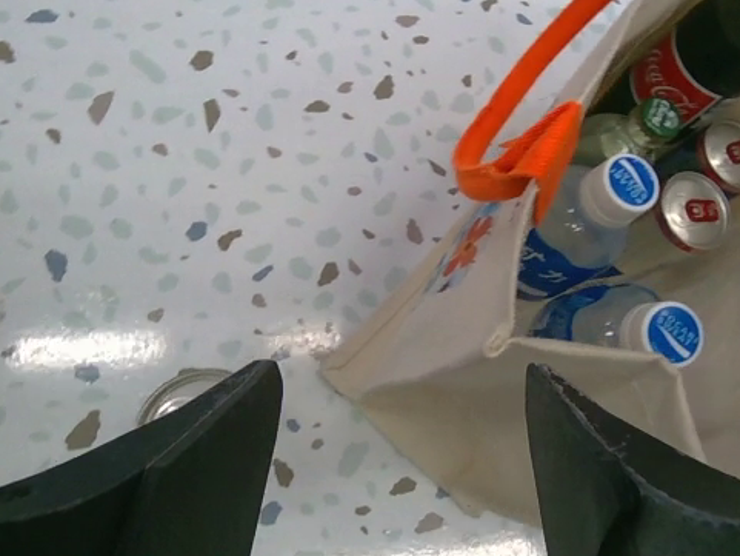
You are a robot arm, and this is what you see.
Prompt: Looking at the gripper, is the green-capped bottle at pixel (637,133) off to its left or its right?
Response: Right

Prompt: How far must the jaws travel forward to reach the level of the green-capped bottle at pixel (637,133)?
Response: Roughly 8.2 inches

Prompt: How far should I advance the hand so its fingertips are level with the orange handle at pixel (539,156)?
Response: Roughly 3.4 inches

Prompt: how much to nudge the hand left or right for the dark bottle at pixel (723,46)
Response: Right by 6.8 inches

Prompt: Still short of the dark bottle at pixel (723,46) after the jaws advance 20 inches straight ahead? (Y/N)
Response: N

